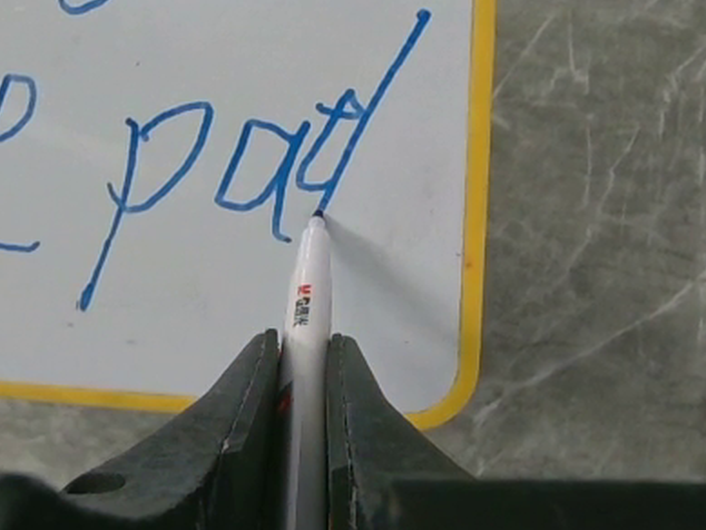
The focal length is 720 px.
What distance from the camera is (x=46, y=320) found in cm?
20.9

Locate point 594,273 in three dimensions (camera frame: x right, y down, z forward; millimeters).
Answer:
(153, 5, 457)

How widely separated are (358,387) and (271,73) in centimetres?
10.2

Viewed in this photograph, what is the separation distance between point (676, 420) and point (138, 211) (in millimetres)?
361

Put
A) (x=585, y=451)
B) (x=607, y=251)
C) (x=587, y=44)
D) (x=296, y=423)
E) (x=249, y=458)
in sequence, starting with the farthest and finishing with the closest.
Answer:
(x=587, y=44) → (x=607, y=251) → (x=585, y=451) → (x=296, y=423) → (x=249, y=458)

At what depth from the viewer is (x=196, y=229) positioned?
0.647ft

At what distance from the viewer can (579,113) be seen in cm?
48.7

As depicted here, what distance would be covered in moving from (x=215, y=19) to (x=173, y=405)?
4.34 inches

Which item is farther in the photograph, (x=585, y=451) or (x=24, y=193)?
(x=585, y=451)

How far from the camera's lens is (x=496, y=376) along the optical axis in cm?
44.2

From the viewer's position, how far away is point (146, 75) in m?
0.191

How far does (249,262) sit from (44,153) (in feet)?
0.218

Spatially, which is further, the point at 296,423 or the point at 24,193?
the point at 24,193

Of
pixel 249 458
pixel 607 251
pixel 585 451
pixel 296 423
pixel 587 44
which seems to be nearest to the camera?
pixel 249 458

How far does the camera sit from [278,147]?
7.47 inches

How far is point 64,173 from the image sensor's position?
7.84 inches

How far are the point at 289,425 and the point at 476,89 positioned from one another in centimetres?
10.5

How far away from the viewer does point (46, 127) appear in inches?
7.76

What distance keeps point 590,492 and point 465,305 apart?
160 millimetres

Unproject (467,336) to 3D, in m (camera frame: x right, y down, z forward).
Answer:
(0.031, 0.020, 0.195)

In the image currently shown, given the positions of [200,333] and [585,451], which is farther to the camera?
[585,451]

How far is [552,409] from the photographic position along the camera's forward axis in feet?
1.428

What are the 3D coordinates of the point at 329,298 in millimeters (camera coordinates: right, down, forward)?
(-5, 7, 158)
